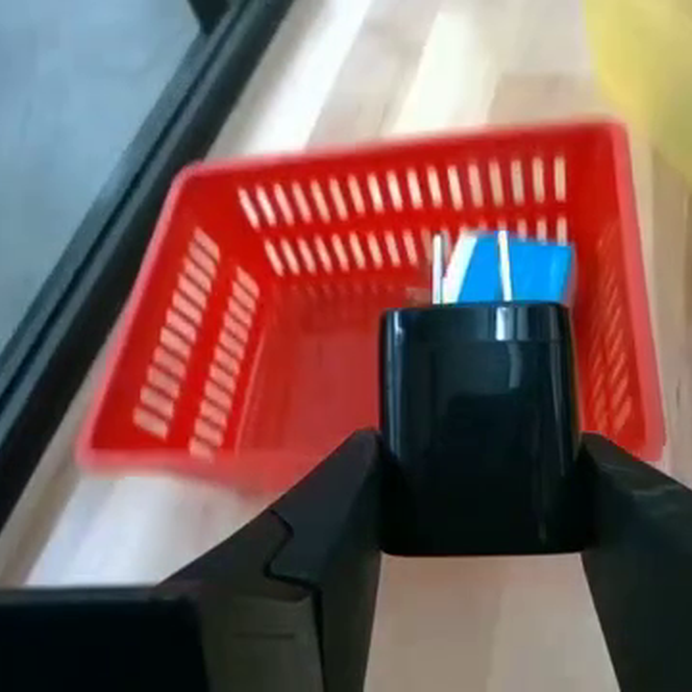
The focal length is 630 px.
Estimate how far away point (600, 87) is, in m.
0.295
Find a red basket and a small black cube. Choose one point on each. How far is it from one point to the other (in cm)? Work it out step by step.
Red basket: at (197, 333), depth ≈ 22.1 cm
Small black cube: at (479, 427), depth ≈ 9.0 cm
Gap in the image plane ≈ 9.0 cm
Depth gap = 22.1 - 9.0 = 13.1 cm
Total distance = √(gap in the image plane² + depth gap²) = √(9.0² + 13.1²) = 15.9 cm
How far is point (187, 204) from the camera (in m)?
0.224
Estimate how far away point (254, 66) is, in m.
0.365
